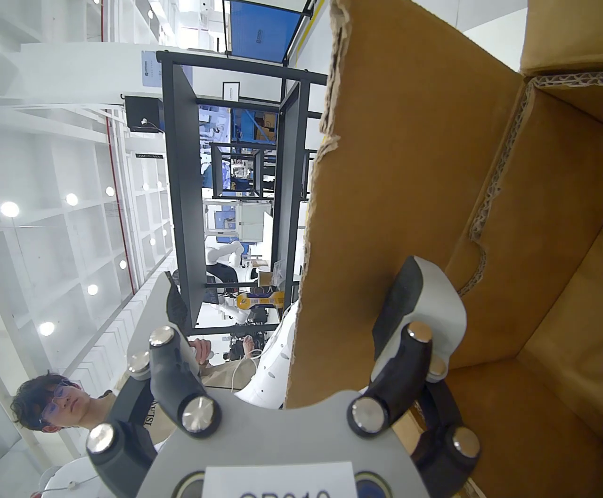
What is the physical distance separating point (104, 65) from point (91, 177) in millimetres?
2341

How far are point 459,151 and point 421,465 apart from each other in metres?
0.13

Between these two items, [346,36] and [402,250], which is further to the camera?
[402,250]

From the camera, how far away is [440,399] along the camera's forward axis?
75mm

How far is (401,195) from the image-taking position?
10.7 cm

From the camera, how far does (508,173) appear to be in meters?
0.12

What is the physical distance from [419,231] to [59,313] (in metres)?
5.88

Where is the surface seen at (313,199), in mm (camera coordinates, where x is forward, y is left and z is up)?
(99, -9, 21)

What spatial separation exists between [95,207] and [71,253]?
1054 millimetres

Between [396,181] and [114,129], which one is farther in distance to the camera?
[114,129]

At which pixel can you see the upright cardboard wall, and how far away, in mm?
(376,188), 103 mm

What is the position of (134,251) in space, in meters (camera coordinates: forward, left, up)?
(5.207, 3.652, -0.070)

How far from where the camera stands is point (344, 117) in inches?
3.46

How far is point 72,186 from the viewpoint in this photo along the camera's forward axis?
407.7 centimetres

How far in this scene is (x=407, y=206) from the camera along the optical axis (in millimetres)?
110

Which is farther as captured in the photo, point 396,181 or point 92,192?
point 92,192

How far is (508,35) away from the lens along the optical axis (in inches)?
8.90

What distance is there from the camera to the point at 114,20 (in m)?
3.30
